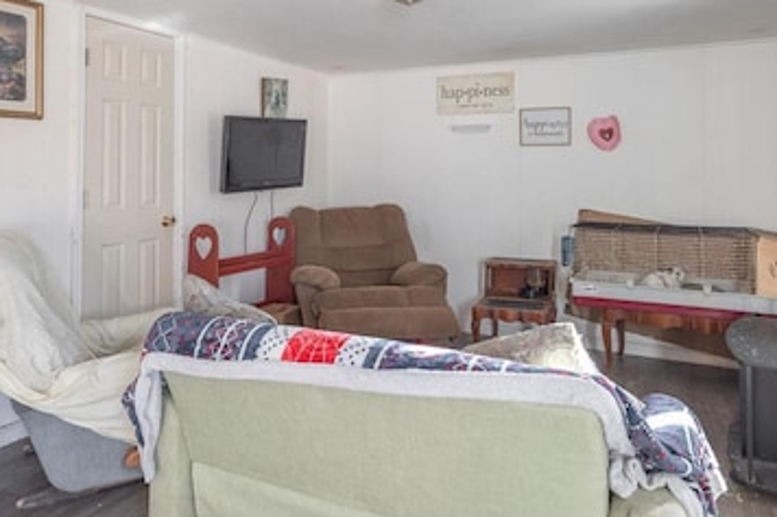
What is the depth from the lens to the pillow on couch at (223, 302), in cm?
226.4
